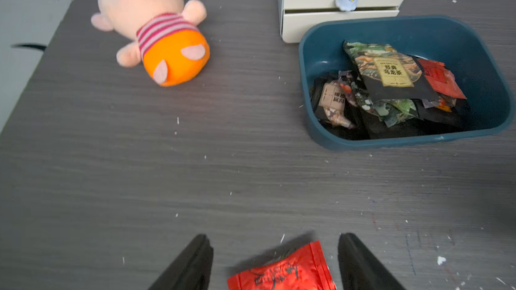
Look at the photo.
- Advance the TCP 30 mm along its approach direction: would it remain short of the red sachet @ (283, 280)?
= Yep.
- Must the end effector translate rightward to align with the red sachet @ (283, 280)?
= Yep.
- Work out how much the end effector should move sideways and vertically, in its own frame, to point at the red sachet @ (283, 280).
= 14 mm right; 136 mm down.
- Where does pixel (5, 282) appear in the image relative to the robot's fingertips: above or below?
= Below.
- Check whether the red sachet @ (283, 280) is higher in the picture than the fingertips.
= Nope.
